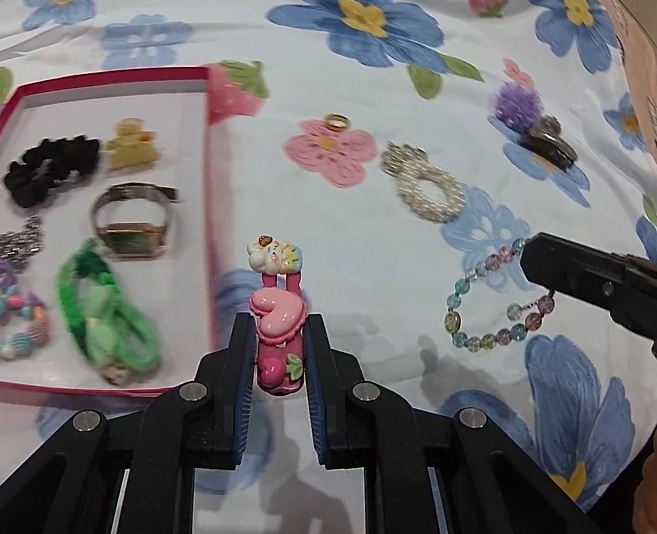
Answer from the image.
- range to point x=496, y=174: 328 mm.
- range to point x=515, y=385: 204 mm.
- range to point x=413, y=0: 457 mm.
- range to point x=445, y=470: 70 mm.
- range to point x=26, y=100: 227 mm.
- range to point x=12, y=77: 232 mm.
